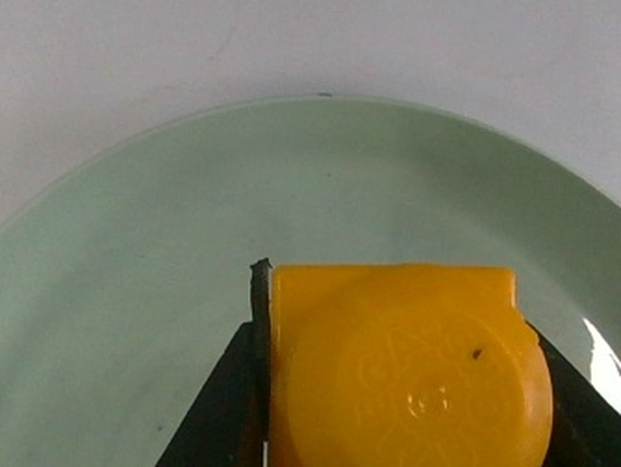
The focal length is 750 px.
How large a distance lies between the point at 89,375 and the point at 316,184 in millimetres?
65

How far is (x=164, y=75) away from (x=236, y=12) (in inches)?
1.04

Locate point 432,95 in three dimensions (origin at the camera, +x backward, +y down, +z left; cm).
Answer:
(-19.3, -3.6, -3.2)

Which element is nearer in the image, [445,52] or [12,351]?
[12,351]

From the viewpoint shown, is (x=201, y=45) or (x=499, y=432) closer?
(x=499, y=432)

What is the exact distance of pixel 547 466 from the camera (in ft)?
0.26

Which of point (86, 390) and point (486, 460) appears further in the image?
point (86, 390)

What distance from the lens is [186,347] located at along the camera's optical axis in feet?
0.54

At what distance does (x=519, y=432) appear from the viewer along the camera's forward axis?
71 millimetres

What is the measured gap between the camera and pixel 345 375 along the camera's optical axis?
0.243 ft

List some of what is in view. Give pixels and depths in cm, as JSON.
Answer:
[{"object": "yellow brick", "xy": [401, 436], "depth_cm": 7.2}]

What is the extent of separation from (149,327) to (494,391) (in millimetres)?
107

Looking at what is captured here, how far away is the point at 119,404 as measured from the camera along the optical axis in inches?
6.32

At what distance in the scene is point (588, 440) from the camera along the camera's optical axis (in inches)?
2.90

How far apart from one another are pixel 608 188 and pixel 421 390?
0.450 ft

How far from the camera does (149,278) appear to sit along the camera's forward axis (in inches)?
6.59

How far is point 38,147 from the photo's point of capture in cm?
17.9

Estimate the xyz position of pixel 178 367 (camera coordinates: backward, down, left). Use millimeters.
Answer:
(-163, 29, 28)
